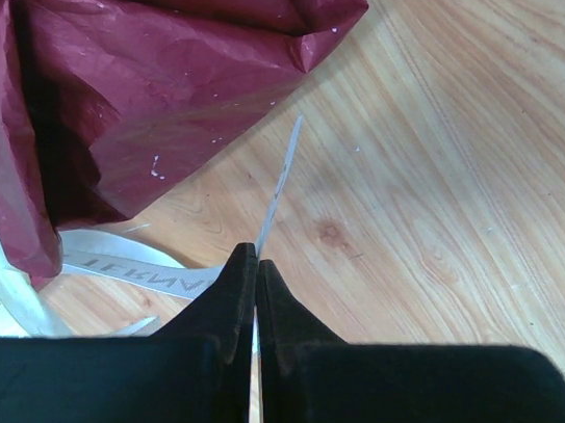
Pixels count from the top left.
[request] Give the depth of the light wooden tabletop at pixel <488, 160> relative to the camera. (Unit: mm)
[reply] 150 millimetres
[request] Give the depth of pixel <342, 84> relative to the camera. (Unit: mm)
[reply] 147 millimetres
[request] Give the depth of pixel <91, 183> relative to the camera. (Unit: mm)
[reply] 138 millimetres
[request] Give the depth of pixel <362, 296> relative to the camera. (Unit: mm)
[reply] 212 millimetres
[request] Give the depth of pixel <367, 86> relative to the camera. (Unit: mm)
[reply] 146 millimetres
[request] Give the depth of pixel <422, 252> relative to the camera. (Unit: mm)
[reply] 184 millimetres
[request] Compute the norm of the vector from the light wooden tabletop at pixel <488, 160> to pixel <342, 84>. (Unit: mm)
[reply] 54 millimetres
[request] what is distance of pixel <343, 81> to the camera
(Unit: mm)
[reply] 147 millimetres
